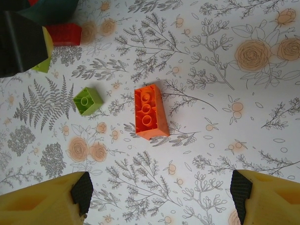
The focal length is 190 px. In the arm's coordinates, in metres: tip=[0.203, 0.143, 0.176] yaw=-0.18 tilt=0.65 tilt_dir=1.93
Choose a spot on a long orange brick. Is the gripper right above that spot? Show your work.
Long orange brick: pixel (150, 111)
Where the gripper would land: (207, 146)
Error right in the image ≈ -0.065 m
Error up in the image ≈ 0.045 m
Image right, in the arm's axes = (cos(yaw), sin(yaw)) = (cos(-0.18), sin(-0.18)) = (0.984, -0.179)
Image up, in the arm's axes = (-sin(yaw), cos(yaw)) = (0.179, 0.984)
Move = error right × image right + error up × image up = -0.065 × (0.984, -0.179) + 0.045 × (0.179, 0.984) = (-0.056, 0.056) m
New position = tip + move = (0.203, 0.143) + (-0.056, 0.056) = (0.147, 0.199) m
Length of the move = √((-0.056)² + 0.056²) = 0.079 m
Lined up (within 0.02 m)? 0.079 ≥ 0.02, so no
